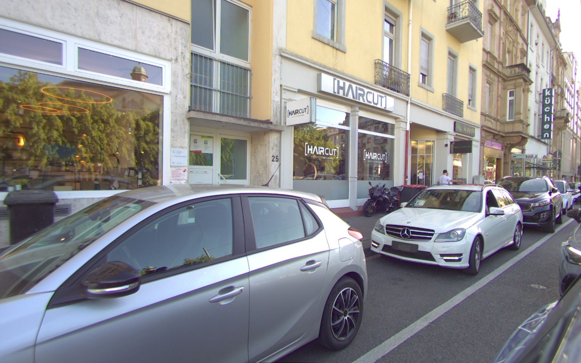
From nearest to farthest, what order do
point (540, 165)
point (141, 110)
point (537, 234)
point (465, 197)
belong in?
1. point (465, 197)
2. point (141, 110)
3. point (537, 234)
4. point (540, 165)

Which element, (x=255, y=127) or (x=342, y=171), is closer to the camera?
(x=255, y=127)

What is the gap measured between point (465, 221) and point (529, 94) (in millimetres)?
27943

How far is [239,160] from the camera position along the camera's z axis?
347 inches

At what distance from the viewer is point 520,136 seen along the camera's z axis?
20.6 metres

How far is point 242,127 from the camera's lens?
7.58 meters

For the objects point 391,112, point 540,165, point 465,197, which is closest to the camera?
point 465,197

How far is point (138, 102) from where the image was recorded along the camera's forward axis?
803 centimetres

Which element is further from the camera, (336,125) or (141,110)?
(336,125)

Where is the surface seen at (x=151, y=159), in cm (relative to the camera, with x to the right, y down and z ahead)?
(-322, -43, 716)

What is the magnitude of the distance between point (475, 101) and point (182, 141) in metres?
17.9

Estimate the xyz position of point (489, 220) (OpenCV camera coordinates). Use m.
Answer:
(3.56, 0.73, 5.27)

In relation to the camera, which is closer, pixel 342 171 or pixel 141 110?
pixel 141 110

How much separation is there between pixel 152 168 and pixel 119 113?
3.83 meters

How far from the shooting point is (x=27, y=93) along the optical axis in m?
10.8

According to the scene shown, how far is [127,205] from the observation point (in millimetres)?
1911

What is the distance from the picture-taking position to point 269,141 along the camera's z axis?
25.4 ft

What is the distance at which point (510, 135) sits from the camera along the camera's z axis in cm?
2098

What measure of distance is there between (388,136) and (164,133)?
896 cm

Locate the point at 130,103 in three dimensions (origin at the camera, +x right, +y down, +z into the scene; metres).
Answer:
(-4.48, -2.06, 8.61)

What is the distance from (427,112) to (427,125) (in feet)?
6.55

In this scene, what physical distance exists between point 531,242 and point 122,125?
37.9 ft

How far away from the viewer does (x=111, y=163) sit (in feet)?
34.4
